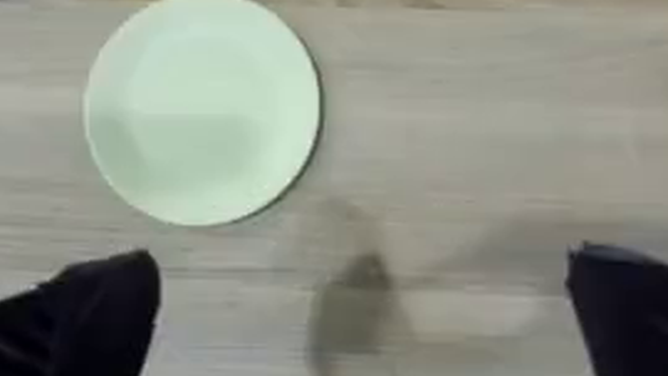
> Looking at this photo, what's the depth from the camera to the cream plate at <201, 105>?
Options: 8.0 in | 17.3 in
17.3 in
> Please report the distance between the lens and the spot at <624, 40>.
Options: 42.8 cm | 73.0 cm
42.8 cm
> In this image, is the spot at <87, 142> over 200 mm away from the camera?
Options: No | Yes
Yes
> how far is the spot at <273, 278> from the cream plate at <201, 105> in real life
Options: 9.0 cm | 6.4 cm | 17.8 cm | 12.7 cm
9.0 cm
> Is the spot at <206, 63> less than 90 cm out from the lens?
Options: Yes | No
Yes
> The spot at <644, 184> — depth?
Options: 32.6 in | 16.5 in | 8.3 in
16.5 in
